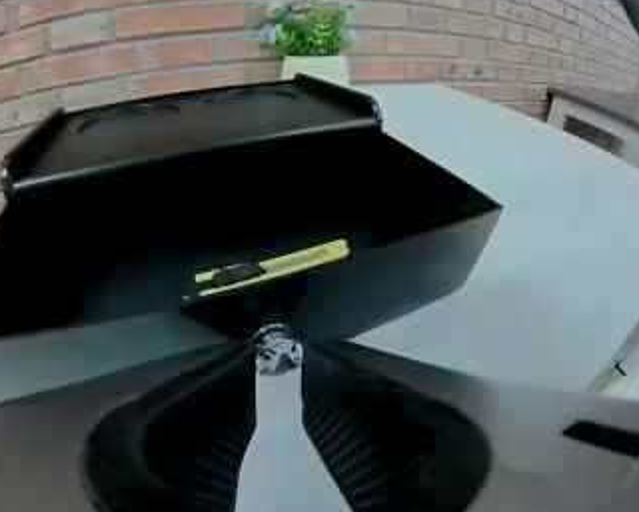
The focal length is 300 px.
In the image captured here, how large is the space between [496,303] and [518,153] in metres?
0.30

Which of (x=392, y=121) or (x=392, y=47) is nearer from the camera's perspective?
(x=392, y=121)

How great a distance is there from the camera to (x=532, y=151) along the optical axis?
38.8 cm

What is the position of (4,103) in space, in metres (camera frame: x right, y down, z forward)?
(-0.571, -0.254, 0.323)

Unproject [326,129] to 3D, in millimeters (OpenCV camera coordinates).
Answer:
(6, -82, 185)

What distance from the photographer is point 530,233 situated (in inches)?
9.76

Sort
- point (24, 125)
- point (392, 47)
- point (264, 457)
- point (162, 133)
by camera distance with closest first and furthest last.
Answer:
point (264, 457), point (162, 133), point (24, 125), point (392, 47)

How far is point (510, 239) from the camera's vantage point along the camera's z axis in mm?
242

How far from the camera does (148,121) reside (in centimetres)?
18.4

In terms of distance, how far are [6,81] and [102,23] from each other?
0.22 metres

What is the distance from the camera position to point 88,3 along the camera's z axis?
0.973 feet

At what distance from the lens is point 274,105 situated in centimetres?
21.6

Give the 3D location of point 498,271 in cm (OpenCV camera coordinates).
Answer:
(13.2, 1.4, 21.4)

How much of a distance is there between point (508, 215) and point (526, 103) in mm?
989

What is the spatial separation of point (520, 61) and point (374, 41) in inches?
23.58

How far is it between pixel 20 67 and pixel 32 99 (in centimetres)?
6.4

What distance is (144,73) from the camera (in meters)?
0.42

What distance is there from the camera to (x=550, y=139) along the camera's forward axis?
434 millimetres

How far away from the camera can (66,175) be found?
0.407 ft

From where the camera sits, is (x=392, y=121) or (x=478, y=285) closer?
(x=478, y=285)

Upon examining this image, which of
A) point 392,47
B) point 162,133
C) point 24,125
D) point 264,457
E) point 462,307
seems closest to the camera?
point 264,457

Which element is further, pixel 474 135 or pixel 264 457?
pixel 474 135

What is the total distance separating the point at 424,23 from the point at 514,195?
0.56 m
